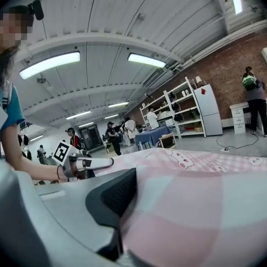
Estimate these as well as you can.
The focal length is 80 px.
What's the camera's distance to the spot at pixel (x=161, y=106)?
~348.0 centimeters
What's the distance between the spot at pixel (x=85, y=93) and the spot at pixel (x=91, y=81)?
~56.0 centimeters
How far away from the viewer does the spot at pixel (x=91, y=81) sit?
~209.3 centimeters
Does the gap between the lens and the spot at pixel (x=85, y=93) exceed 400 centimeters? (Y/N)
N
